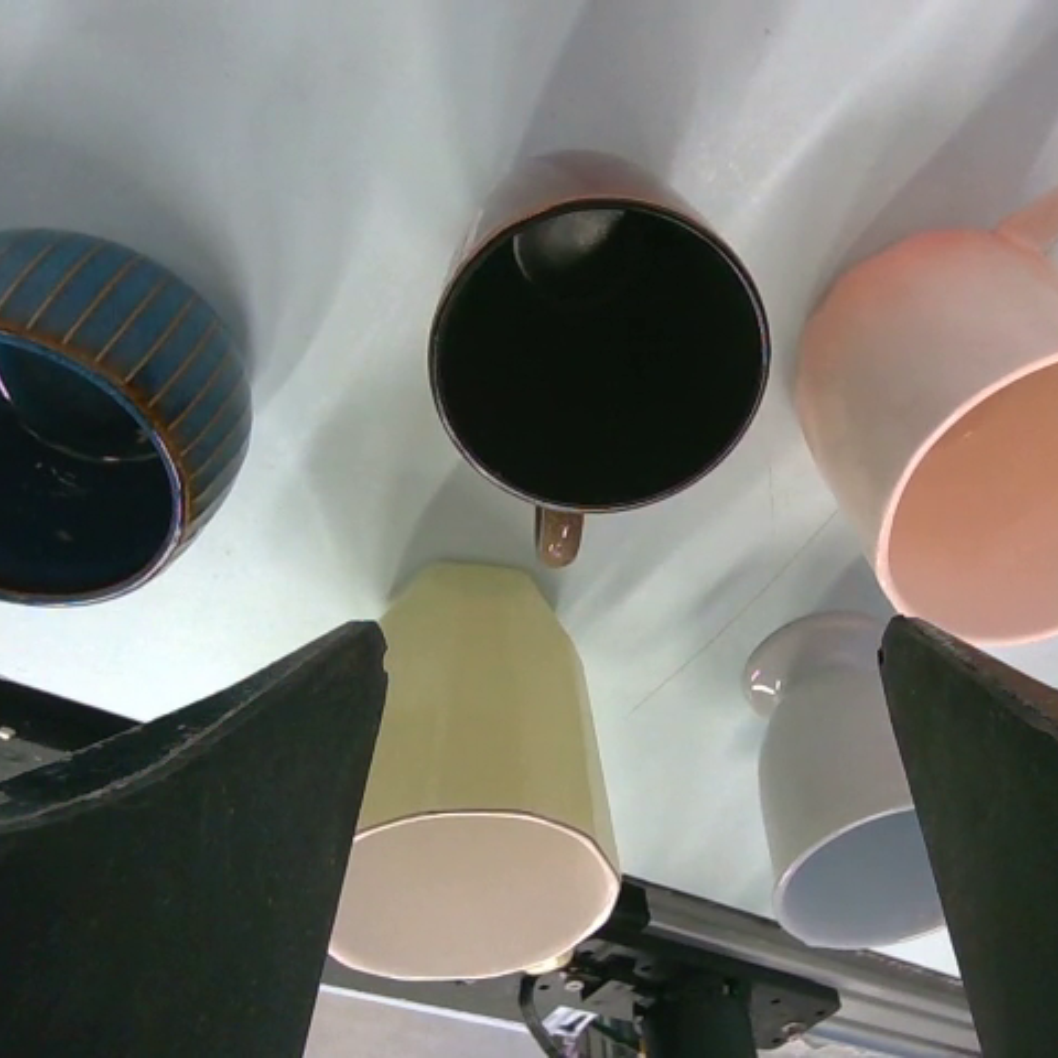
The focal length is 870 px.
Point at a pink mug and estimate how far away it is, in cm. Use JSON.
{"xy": [1028, 417], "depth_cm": 26.7}
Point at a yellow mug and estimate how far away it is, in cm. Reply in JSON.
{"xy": [472, 774], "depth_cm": 21.3}
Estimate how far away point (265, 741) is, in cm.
10.2
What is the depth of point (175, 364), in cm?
19.7
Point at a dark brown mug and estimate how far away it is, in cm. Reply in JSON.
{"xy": [598, 329], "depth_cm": 24.1}
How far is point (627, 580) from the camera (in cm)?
31.5
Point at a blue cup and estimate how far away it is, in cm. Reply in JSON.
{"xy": [56, 417], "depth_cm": 23.8}
